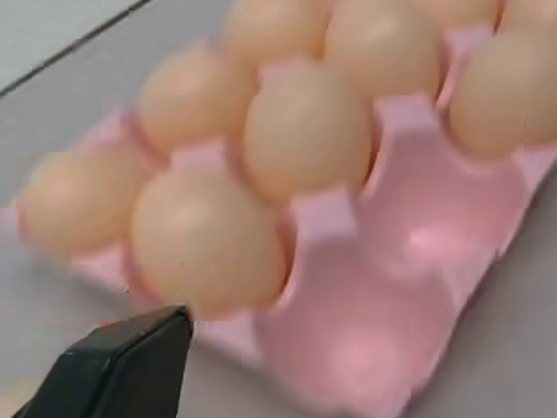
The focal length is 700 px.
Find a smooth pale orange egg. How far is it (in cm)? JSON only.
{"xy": [207, 244], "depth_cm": 17.5}
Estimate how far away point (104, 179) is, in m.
0.191
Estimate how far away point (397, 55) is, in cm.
21.6
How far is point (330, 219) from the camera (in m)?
0.186
